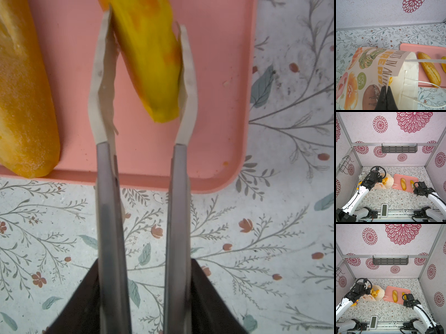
Aiming the tool tip at the baguette near [2, 86] without moving forward requires 11 centimeters left and 7 centimeters up.
To face the pink tray near [214, 86] head-on, the hand should translate 6 centimeters right and 7 centimeters up.
